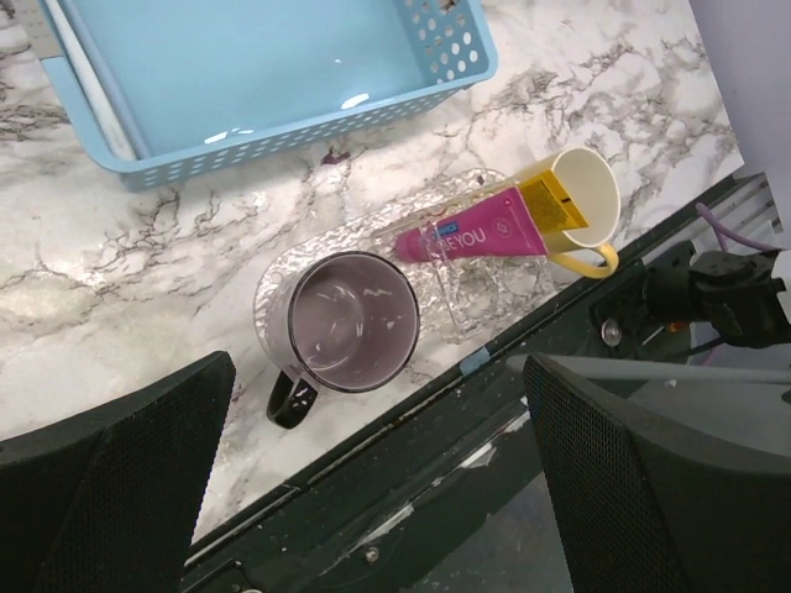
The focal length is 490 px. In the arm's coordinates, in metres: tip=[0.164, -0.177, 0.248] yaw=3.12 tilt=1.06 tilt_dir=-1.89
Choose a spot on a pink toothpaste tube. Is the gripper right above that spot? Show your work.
Pink toothpaste tube: pixel (498, 227)
Where the gripper would land: (245, 359)
Gap right in the picture ≈ 0.130 m
Gap up in the picture ≈ 0.083 m
Picture right, in the arm's axes = (cos(yaw), sin(yaw)) = (cos(3.12), sin(3.12)) = (-1.000, 0.022)
Picture up, in the arm's axes = (-sin(yaw), cos(yaw)) = (-0.022, -1.000)
Move = gap right · picture right + gap up · picture up = 0.130 · (-1.000, 0.022) + 0.083 · (-0.022, -1.000) = (-0.132, -0.080) m
Target = tip + move = (0.164, -0.177) + (-0.132, -0.080) = (0.032, -0.257) m
Length of the move = √((-0.132)² + (-0.080)²) = 0.154 m
Lined up (within 0.02 m)? 0.154 ≥ 0.02, so no
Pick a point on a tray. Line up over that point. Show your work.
Tray: pixel (471, 295)
Where the gripper would land: (245, 359)
Gap right in the picture ≈ 0.202 m
Gap up in the picture ≈ 0.058 m
Picture right, in the arm's axes = (cos(yaw), sin(yaw)) = (cos(3.12), sin(3.12)) = (-1.000, 0.022)
Picture up, in the arm's axes = (-sin(yaw), cos(yaw)) = (-0.022, -1.000)
Move = gap right · picture right + gap up · picture up = 0.202 · (-1.000, 0.022) + 0.058 · (-0.022, -1.000) = (-0.203, -0.054) m
Target = tip + move = (0.164, -0.177) + (-0.203, -0.054) = (-0.039, -0.231) m
Length of the move = √((-0.203)² + (-0.054)²) = 0.210 m
Already lined up (within 0.02 m)? 0.210 ≥ 0.02, so no
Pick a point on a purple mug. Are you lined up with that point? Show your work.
Purple mug: pixel (344, 318)
Where the gripper would land: (245, 359)
Gap right in the picture ≈ 0.073 m
Gap up in the picture ≈ 0.033 m
Picture right, in the arm's axes = (cos(yaw), sin(yaw)) = (cos(3.12), sin(3.12)) = (-1.000, 0.022)
Picture up, in the arm's axes = (-sin(yaw), cos(yaw)) = (-0.022, -1.000)
Move = gap right · picture right + gap up · picture up = 0.073 · (-1.000, 0.022) + 0.033 · (-0.022, -1.000) = (-0.074, -0.031) m
Target = tip + move = (0.164, -0.177) + (-0.074, -0.031) = (0.090, -0.208) m
Length of the move = √((-0.074)² + (-0.031)²) = 0.080 m
Lined up (within 0.02 m)? 0.080 ≥ 0.02, so no
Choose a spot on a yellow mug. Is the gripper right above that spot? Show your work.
Yellow mug: pixel (581, 169)
Where the gripper would land: (245, 359)
Gap right in the picture ≈ 0.252 m
Gap up in the picture ≈ 0.157 m
Picture right, in the arm's axes = (cos(yaw), sin(yaw)) = (cos(3.12), sin(3.12)) = (-1.000, 0.022)
Picture up, in the arm's axes = (-sin(yaw), cos(yaw)) = (-0.022, -1.000)
Move = gap right · picture right + gap up · picture up = 0.252 · (-1.000, 0.022) + 0.157 · (-0.022, -1.000) = (-0.255, -0.151) m
Target = tip + move = (0.164, -0.177) + (-0.255, -0.151) = (-0.091, -0.328) m
Length of the move = √((-0.255)² + (-0.151)²) = 0.296 m
Lined up (within 0.02 m)? 0.296 ≥ 0.02, so no
